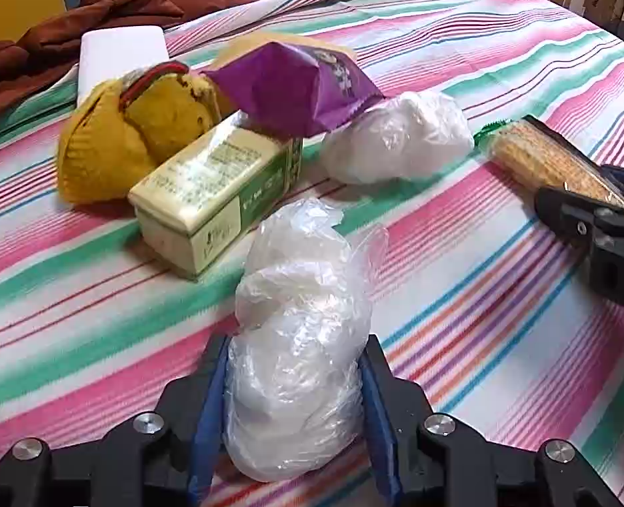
**Work out which of pixel [443, 235] and pixel [517, 111] is closer to the camera.**
pixel [443, 235]

**At what distance from the camera does pixel [128, 287] appear? [metres]**
0.144

**How far back from the lens is pixel [477, 462]? [metres]**
0.066

**Estimate depth: pixel [257, 132]. [metres]**
0.157

